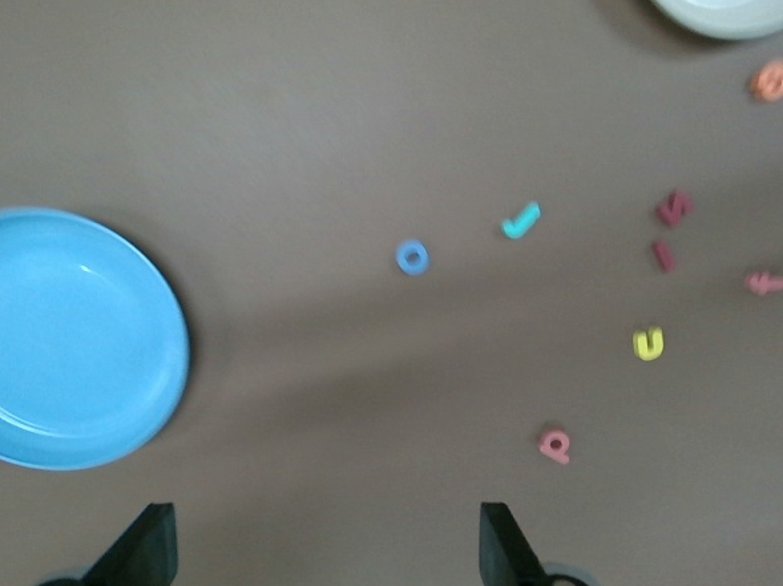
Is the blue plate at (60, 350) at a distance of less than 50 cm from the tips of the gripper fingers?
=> yep
